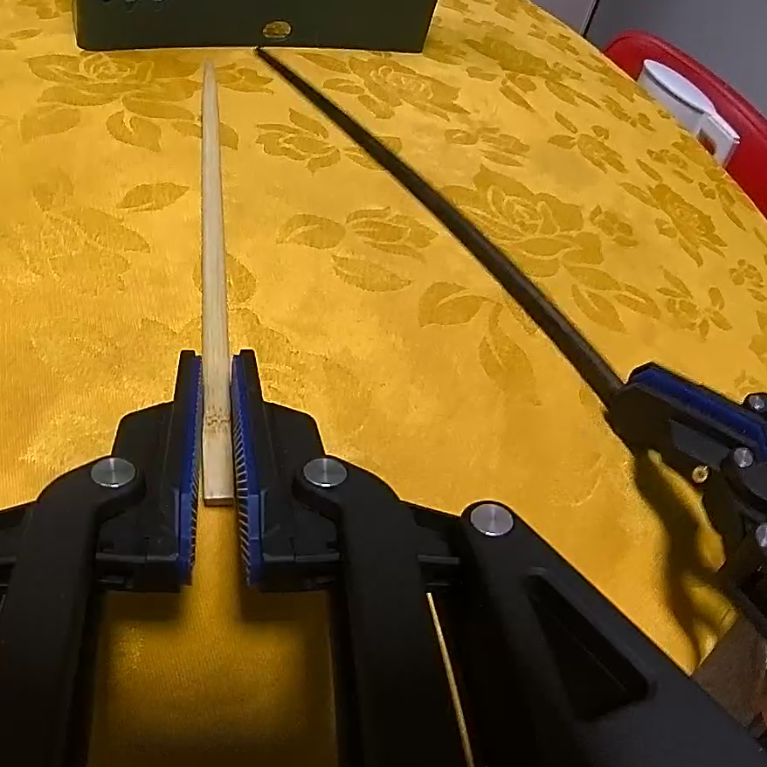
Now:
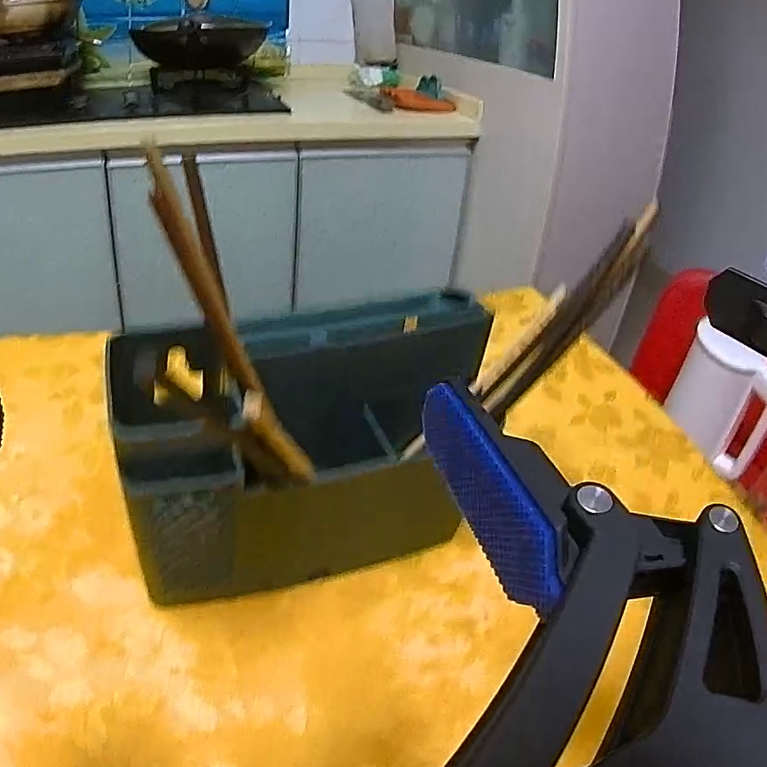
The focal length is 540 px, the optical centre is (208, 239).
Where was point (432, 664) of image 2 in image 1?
[426, 127]
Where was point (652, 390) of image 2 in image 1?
hidden
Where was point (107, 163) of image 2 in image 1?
out of view
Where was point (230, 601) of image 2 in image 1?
[175, 47]
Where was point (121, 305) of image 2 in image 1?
hidden
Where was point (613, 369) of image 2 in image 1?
[562, 26]
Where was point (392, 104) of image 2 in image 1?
out of view
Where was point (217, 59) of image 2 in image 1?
out of view
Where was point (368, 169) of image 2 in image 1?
out of view
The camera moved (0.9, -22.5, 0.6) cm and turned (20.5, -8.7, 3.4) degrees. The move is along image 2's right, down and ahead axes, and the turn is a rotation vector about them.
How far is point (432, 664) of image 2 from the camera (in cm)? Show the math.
In image 1: (426, 127)
Lens distortion: too large to triangulate
Depth by eye ≈ 22.1 cm
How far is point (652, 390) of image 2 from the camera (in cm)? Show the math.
In image 1: hidden, so can't triangulate
Depth by eye ≈ 66.9 cm
